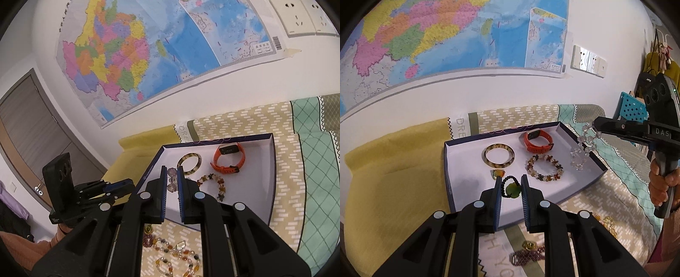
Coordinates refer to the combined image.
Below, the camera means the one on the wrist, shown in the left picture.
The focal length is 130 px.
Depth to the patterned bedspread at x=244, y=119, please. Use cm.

27.3

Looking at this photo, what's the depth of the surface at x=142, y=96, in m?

0.415

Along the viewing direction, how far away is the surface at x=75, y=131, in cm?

120.8

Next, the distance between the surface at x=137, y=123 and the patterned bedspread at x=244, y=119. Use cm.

41.7

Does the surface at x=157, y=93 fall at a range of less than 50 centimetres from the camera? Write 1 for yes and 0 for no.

1

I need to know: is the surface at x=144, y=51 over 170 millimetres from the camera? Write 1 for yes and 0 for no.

1

